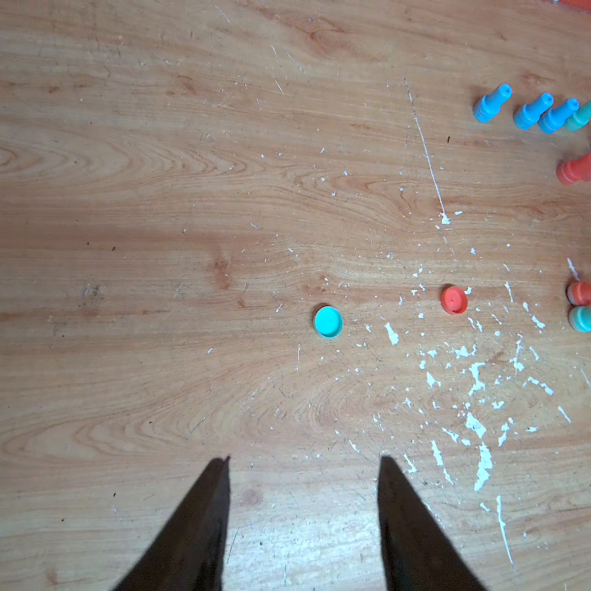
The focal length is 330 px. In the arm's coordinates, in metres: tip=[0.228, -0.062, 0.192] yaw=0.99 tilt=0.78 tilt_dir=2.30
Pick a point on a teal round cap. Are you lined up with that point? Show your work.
Teal round cap: at (329, 323)
Where the gripper would land if it went straight down: (244, 419)
Gap right in the image ≈ 0.071 m
Gap up in the image ≈ 0.074 m
Image right, in the arm's axes = (cos(yaw), sin(yaw)) = (cos(0.99), sin(0.99)) = (0.549, 0.836)
Image up, in the arm's axes = (-sin(yaw), cos(yaw)) = (-0.836, 0.549)
Move = gap right * image right + gap up * image up = 0.071 * (0.549, 0.836) + 0.074 * (-0.836, 0.549) = (-0.023, 0.100) m
New position = tip + move = (0.228, -0.062) + (-0.023, 0.100) = (0.205, 0.038) m
Length of the move = sqrt((-0.023)^2 + 0.100^2) = 0.103 m
Lined up (within 0.02 m)? 0.103 >= 0.02, so no
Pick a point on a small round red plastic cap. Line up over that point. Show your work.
Small round red plastic cap: at (454, 300)
Where the gripper would land if it went straight down: (244, 419)
Gap right in the image ≈ 0.204 m
Gap up in the image ≈ 0.101 m
Image right, in the arm's axes = (cos(yaw), sin(yaw)) = (cos(0.99), sin(0.99)) = (0.549, 0.836)
Image up, in the arm's axes = (-sin(yaw), cos(yaw)) = (-0.836, 0.549)
Move = gap right * image right + gap up * image up = 0.204 * (0.549, 0.836) + 0.101 * (-0.836, 0.549) = (0.028, 0.226) m
New position = tip + move = (0.228, -0.062) + (0.028, 0.226) = (0.256, 0.164) m
Length of the move = sqrt(0.028^2 + 0.226^2) = 0.228 m
Lined up already (within 0.02 m)? 0.228 >= 0.02, so no
